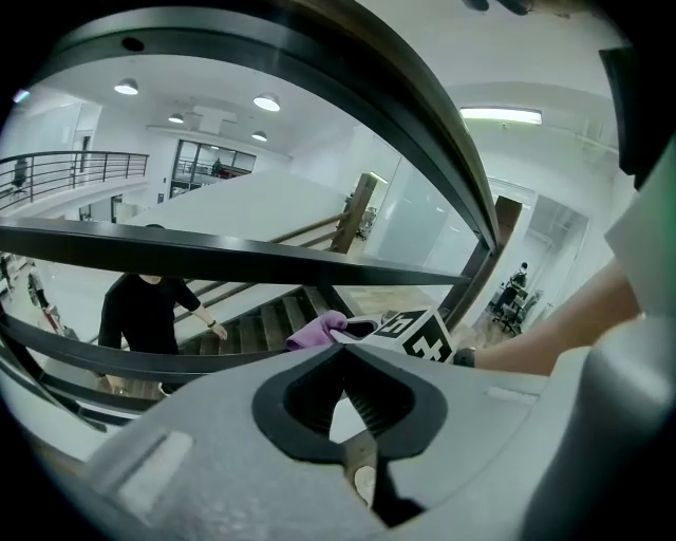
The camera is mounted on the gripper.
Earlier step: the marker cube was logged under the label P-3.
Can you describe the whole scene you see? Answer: I'm looking past dark railing bars into a bright white indoor space with a staircase, ceiling lamps and a balcony with a railing. A person in a black top is near the stairs, and someone's arm reaches in from the right. Near my gripper there is a purple cloth-like item and a cube with black-and-white marker patterns.
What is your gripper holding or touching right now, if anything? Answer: I can't clearly see anything held between my gripper's jaws.
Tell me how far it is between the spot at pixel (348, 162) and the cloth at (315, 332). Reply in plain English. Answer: ~2.82 meters
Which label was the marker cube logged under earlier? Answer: It was logged under the label P-3.
